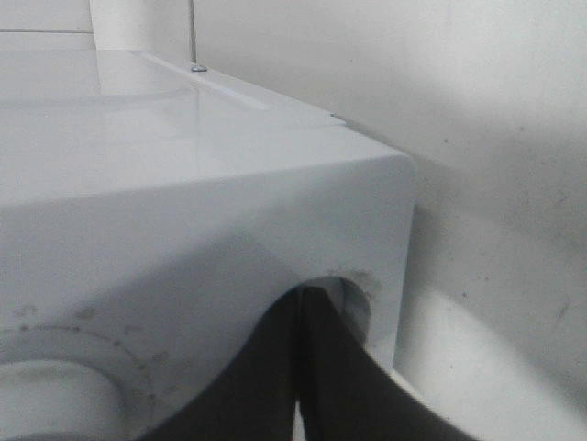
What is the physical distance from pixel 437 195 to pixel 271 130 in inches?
2.00

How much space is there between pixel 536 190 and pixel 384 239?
0.117 feet

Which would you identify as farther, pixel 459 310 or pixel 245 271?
pixel 459 310

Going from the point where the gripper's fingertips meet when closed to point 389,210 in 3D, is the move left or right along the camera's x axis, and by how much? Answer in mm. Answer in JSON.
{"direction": "right", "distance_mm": 23}

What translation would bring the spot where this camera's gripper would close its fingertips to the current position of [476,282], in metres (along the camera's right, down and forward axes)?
(0.049, -0.010, 0.003)

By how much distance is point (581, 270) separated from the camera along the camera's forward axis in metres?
0.097

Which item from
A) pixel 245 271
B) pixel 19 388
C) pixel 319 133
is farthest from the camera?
pixel 319 133

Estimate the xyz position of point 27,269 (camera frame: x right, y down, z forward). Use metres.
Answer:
(-0.045, 0.011, 0.077)

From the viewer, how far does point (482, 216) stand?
4.67 inches

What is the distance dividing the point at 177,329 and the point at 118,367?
0.042 ft

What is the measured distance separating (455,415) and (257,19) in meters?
0.189

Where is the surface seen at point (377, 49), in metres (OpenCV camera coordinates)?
(0.027, -0.049, 0.148)

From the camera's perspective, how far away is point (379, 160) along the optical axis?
10.7 cm

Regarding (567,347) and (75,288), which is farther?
(567,347)

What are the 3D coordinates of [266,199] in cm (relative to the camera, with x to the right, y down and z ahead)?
(-0.6, -0.1, 9.5)

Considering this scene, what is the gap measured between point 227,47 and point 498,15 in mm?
187

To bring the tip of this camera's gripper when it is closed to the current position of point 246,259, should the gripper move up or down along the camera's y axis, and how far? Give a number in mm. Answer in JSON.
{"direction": "up", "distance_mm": 19}

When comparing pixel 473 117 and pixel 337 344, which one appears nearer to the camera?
pixel 337 344

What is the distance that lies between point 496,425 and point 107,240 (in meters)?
0.110

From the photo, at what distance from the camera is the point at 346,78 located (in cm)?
16.5

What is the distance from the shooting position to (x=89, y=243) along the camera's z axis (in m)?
0.081

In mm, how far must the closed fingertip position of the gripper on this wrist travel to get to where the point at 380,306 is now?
23

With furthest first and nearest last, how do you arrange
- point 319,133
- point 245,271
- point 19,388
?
point 319,133 → point 245,271 → point 19,388

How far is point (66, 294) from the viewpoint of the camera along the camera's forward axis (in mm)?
82

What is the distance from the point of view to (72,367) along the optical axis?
0.274 ft

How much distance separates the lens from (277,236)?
99 mm

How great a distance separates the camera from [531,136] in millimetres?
104
